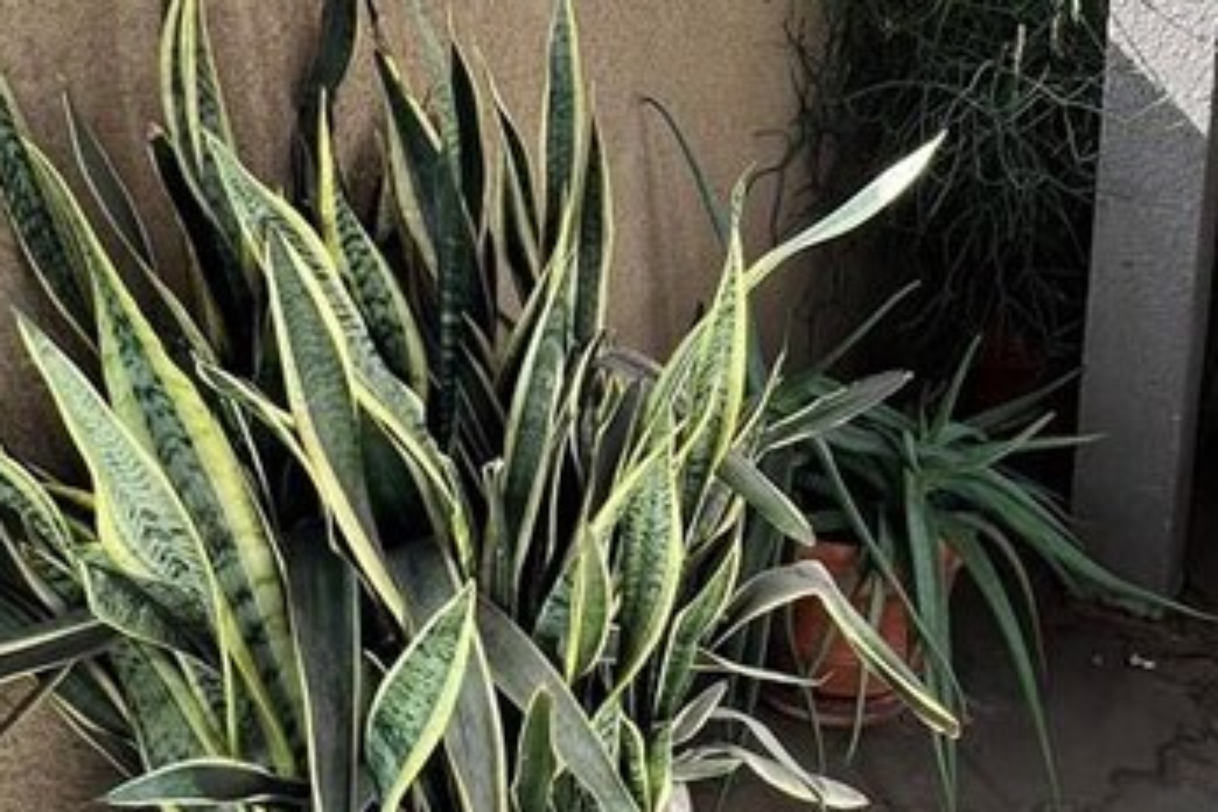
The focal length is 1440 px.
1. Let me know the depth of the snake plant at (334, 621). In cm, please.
About 98 centimetres from the camera.
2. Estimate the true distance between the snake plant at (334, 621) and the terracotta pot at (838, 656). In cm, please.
95 centimetres or so.
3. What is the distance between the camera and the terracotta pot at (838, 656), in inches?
About 71 inches from the camera.
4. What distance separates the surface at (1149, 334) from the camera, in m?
Somewhere near 1.92 metres.
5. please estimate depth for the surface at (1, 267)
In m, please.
The depth is 1.02 metres.
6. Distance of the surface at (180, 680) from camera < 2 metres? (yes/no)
Yes.
